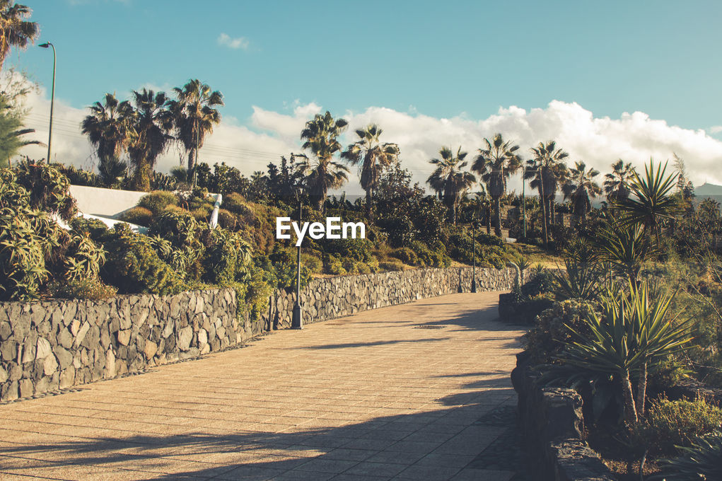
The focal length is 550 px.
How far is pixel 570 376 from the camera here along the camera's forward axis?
6335mm

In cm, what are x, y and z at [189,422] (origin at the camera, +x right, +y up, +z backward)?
(-260, -277, -854)

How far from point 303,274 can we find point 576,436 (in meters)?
19.3

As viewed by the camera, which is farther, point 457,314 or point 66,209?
point 457,314

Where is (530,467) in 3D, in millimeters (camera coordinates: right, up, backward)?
(1831, -2456, -5861)

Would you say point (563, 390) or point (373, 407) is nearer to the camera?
point (563, 390)

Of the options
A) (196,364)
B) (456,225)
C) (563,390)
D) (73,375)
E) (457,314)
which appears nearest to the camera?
(563,390)

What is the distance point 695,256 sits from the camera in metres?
9.97

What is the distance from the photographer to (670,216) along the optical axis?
7.76 meters

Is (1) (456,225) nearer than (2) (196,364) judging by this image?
No

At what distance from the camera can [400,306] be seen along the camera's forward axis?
30.4m

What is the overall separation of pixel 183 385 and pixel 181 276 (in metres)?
4.94

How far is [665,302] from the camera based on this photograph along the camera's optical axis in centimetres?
592

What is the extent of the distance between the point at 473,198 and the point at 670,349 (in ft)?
198

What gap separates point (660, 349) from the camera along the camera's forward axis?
18.9 ft

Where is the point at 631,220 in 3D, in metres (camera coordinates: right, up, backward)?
(4.08, 0.30, -7.99)

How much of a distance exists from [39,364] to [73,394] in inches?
33.4

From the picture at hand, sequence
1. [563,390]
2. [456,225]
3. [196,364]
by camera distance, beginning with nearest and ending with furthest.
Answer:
[563,390], [196,364], [456,225]

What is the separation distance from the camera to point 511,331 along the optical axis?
18556mm

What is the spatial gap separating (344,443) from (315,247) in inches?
999

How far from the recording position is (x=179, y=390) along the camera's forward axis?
11128 millimetres

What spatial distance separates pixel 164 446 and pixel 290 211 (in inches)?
1174

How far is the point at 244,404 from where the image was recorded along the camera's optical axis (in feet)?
32.0
